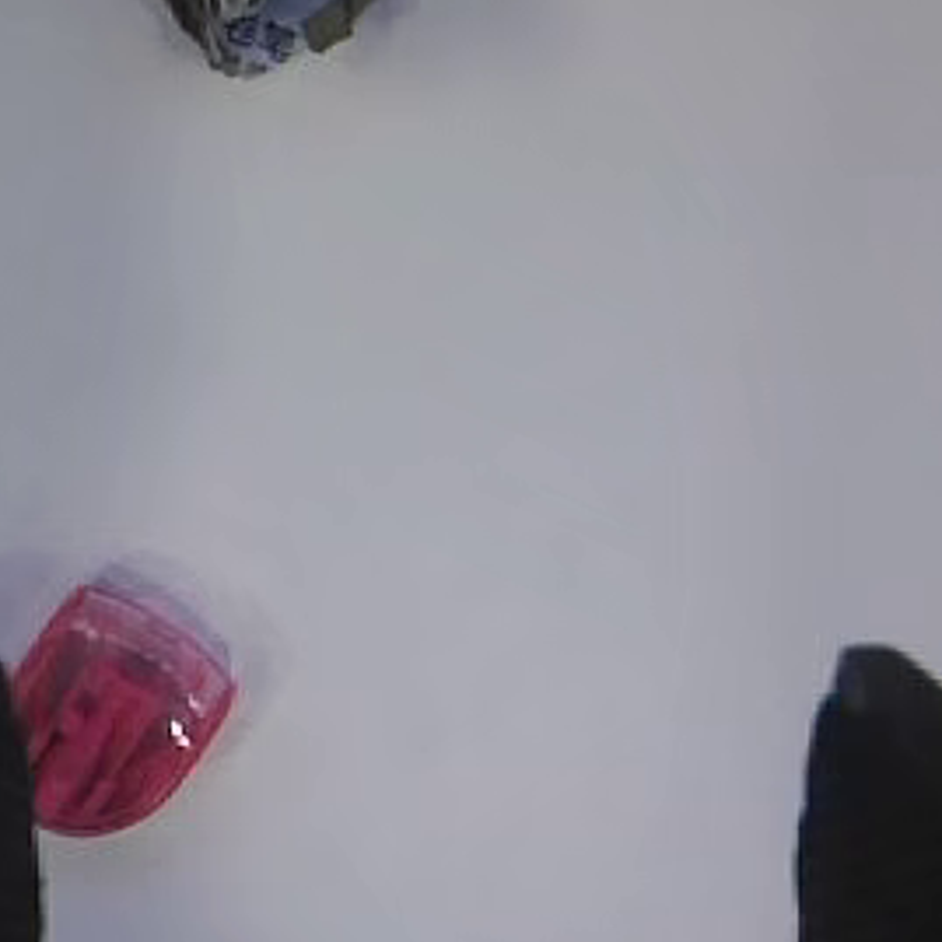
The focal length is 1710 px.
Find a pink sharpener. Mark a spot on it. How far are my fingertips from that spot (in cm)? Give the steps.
Where the fingertips would meet: pixel (410, 703), depth ≈ 12.1 cm
Pink sharpener: pixel (124, 705), depth ≈ 31.1 cm
Forward = object depth - fingertip depth = 31.1 - 12.1 = 19.0 cm
Right of the fingertips ≈ -5.3 cm
Down from the fingertips ≈ 4.0 cm
Distance = √(forward² + right² + down²) = √(19.0² + (-5.3)² + 4.0²) = 20.1 cm
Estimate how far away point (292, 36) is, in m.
0.32
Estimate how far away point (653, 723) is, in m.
0.33
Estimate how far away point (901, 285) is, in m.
0.33
